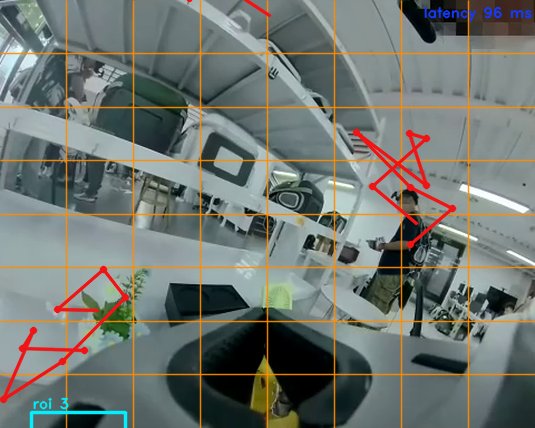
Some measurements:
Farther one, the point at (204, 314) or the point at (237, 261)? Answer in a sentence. Given the point at (204, 314) and the point at (237, 261), the farther one from the lens is the point at (237, 261).
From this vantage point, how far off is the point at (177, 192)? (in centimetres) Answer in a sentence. In camera coordinates, the point at (177, 192) has a depth of 476.7 centimetres.
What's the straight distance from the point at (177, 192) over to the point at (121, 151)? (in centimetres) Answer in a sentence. The distance of the point at (177, 192) from the point at (121, 151) is about 514.7 centimetres.
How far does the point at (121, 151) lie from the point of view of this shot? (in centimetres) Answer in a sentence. The point at (121, 151) lies at roughly 27.1 centimetres from the camera.
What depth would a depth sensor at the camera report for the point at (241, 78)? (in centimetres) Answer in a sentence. The point at (241, 78) lies at roughly 55.4 centimetres from the camera.
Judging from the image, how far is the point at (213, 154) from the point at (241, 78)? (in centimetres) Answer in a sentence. The direct distance between the point at (213, 154) and the point at (241, 78) works out to 32.6 centimetres.
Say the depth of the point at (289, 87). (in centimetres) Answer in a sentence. The point at (289, 87) has a depth from the camera of 49.0 centimetres.
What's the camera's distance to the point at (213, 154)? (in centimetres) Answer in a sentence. Judging by eye, the point at (213, 154) is 57.1 centimetres from the camera.
